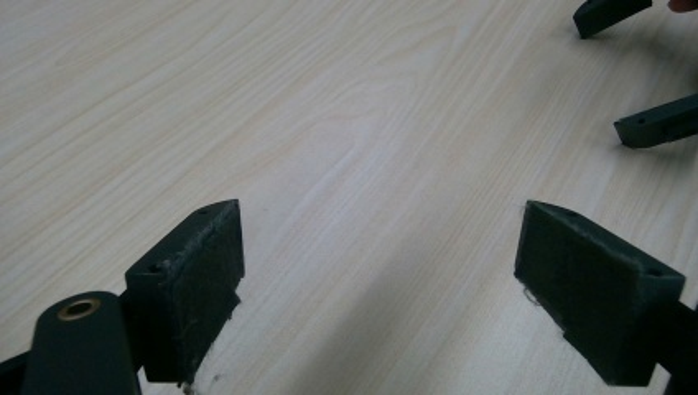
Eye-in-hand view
Q: Estimate how far the spot at (521, 348) lies from the spot at (430, 267) in the physical scene. Use centimetres. Roughly is fine.
A: 5
Q: How much distance separates the camera from the spot at (636, 349) in centimetres? Roughly is fine.
A: 7
Q: Estimate depth: the spot at (656, 65). Use centimetres. Roughly is fine.
A: 24
Q: What is the distance between the camera and the spot at (430, 267) in centimetres? Roughly is fine.
A: 17
